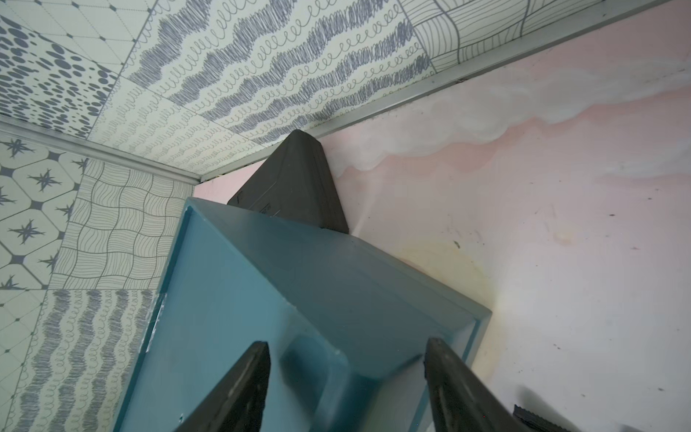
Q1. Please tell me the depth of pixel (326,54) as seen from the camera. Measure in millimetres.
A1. 325 millimetres

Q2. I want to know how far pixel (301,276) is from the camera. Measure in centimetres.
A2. 13.8 centimetres

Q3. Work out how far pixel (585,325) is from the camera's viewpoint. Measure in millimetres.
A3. 202 millimetres

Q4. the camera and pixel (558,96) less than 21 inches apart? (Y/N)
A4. Y

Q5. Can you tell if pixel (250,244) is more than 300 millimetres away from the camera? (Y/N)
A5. N

